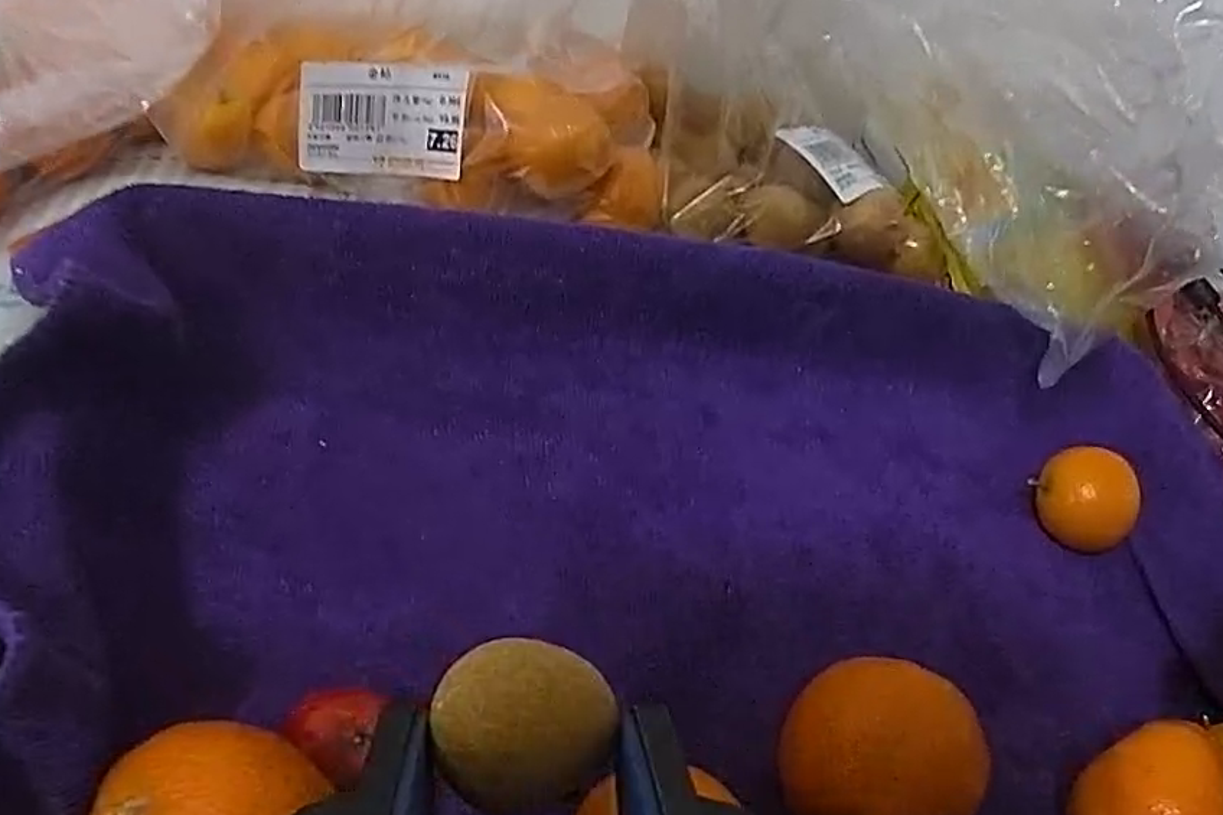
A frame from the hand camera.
Along the camera's left-right direction, which way would the brown-green kiwi have to move to get farther from the small red fruit at x=338, y=723: right or left? Answer: right
If someone looked at this image through the back of the sheet, on which side of the small red fruit at x=338, y=723 would they see the brown-green kiwi, left or right? Answer: left
